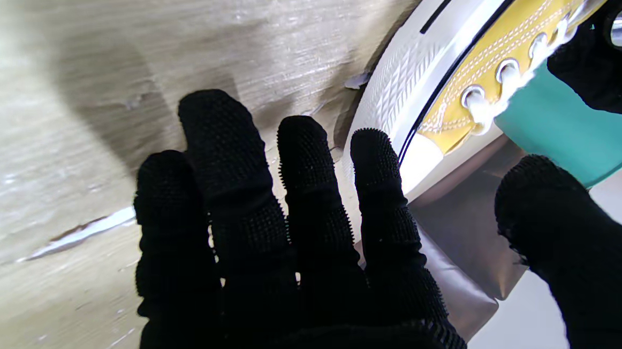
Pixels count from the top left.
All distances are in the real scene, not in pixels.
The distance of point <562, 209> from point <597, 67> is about 139mm.
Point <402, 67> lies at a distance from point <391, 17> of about 26mm.
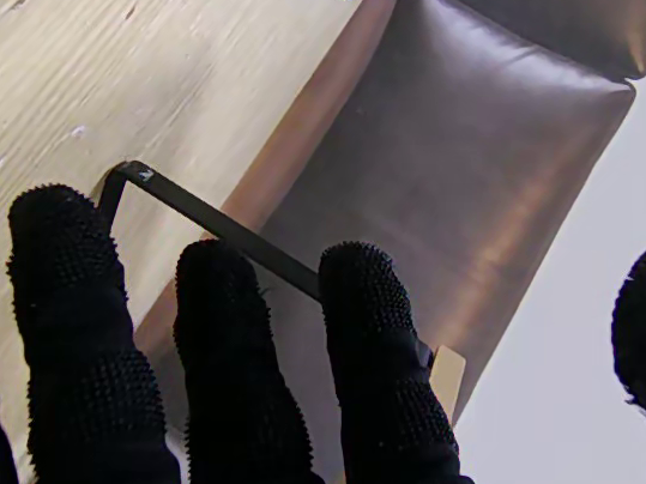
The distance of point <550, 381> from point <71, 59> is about 376mm.
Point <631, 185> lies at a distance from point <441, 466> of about 442mm.
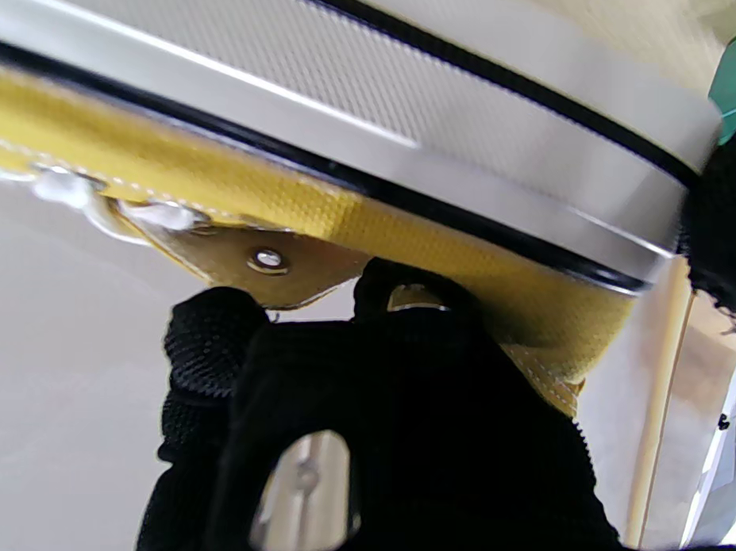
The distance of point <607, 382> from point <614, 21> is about 549mm.
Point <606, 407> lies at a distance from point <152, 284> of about 728mm.
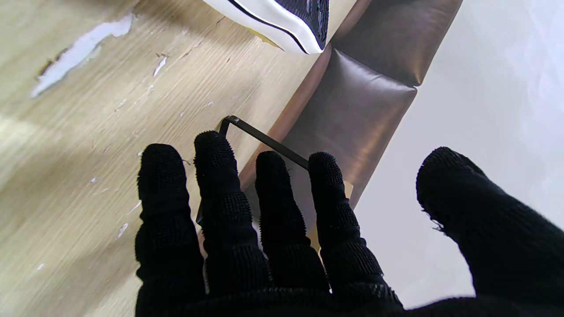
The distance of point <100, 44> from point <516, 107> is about 649mm.
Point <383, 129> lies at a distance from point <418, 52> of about 187mm.
